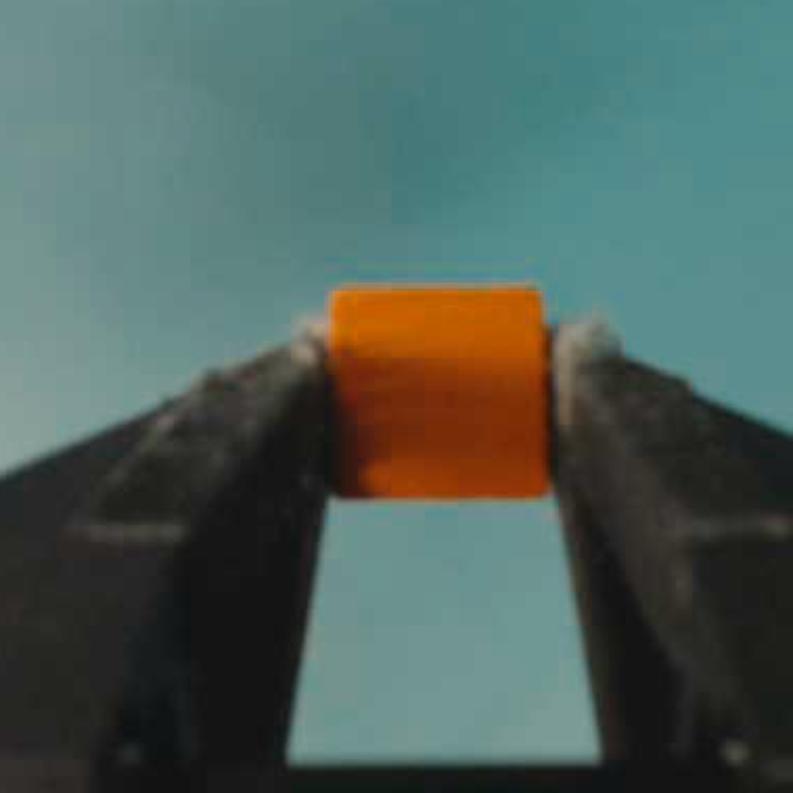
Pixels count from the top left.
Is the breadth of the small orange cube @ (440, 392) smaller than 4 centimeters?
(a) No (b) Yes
(b)

